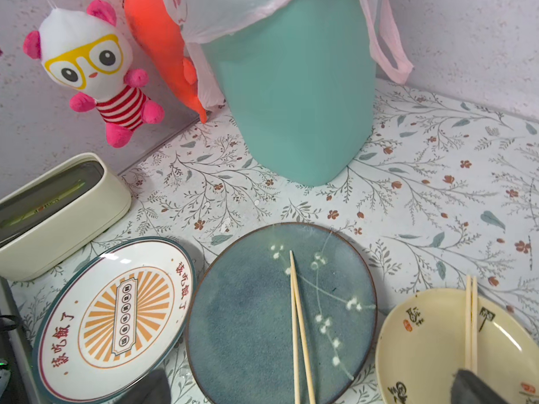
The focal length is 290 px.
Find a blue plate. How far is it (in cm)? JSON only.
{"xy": [238, 341], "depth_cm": 32.5}
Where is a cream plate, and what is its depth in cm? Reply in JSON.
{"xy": [114, 320], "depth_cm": 37.1}
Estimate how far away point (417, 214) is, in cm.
40.3
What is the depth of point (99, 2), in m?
0.44
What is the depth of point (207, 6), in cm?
27.7
